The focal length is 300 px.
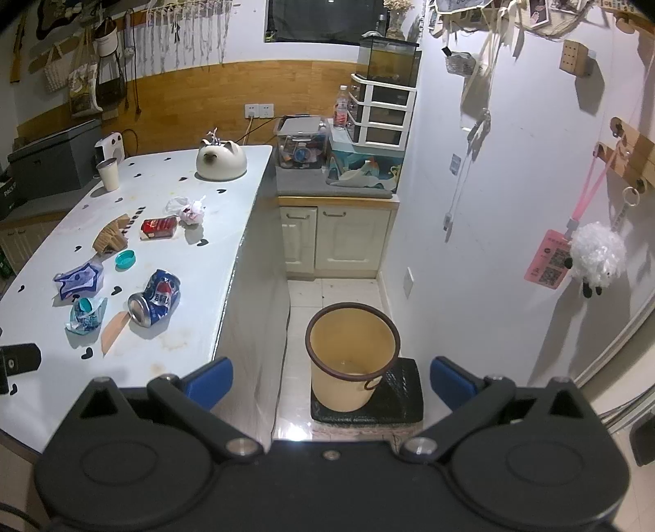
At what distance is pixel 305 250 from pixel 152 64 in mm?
1499

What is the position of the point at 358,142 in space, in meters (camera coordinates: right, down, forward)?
(0.106, -0.601, 1.192)

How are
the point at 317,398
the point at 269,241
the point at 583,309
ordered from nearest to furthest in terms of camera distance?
the point at 583,309, the point at 317,398, the point at 269,241

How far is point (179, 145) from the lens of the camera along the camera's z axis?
1594 millimetres

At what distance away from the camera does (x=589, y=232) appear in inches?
11.14

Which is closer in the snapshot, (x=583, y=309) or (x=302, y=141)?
(x=583, y=309)

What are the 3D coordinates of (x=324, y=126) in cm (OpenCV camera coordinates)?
(-5.0, -80.1, 140.2)

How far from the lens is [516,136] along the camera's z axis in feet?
1.652

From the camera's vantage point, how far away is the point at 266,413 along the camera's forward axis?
84.1 cm

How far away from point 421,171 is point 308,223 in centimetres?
58.8

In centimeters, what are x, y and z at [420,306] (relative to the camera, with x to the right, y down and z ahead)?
(31.9, 8.2, 109.5)

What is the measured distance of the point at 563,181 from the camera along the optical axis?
0.388 metres

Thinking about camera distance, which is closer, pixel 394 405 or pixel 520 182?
pixel 520 182

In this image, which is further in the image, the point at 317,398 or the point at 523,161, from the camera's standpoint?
the point at 317,398

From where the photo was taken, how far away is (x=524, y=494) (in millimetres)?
36

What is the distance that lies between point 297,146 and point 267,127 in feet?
1.297

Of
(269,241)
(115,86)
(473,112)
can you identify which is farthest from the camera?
(115,86)

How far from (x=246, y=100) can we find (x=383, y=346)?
4.993ft

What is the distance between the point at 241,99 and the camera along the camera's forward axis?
1466mm

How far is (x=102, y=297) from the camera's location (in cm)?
49.8

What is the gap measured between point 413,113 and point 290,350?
116.2 cm

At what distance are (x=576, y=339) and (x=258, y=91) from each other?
179.9 centimetres

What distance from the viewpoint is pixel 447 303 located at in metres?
0.871
